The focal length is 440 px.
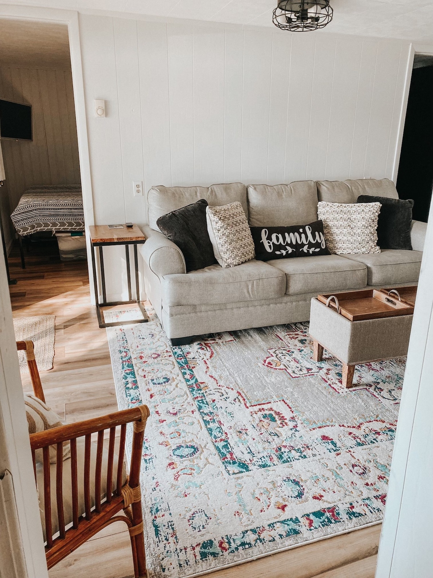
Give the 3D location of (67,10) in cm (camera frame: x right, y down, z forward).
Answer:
(-109, -204, 323)

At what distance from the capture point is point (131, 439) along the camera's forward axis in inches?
84.8

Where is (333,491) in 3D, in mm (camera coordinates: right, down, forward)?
(488, 839, 1825)

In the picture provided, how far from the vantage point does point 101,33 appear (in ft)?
11.0

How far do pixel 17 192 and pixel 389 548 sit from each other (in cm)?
721

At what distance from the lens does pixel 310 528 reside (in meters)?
1.65

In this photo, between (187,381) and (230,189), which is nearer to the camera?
(187,381)

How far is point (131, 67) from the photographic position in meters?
3.50

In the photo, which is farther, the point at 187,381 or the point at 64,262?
the point at 64,262

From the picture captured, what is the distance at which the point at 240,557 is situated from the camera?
1543mm

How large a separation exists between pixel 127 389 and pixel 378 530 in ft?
4.87

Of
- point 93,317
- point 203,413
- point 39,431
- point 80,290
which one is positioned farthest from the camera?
point 80,290

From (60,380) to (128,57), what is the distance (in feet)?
8.28

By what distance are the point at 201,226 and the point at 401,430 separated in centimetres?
282

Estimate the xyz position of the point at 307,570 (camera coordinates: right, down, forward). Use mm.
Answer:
(313, 963, 1504)

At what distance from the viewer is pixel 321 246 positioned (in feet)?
12.0

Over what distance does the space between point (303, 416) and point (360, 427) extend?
0.94 feet

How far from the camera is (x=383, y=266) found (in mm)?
3465

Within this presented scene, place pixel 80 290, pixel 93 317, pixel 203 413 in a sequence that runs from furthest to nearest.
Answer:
pixel 80 290, pixel 93 317, pixel 203 413

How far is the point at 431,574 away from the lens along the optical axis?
0.57 meters

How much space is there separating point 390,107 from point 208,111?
1880 millimetres

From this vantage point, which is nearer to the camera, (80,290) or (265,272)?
(265,272)

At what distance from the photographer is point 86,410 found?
93.2 inches
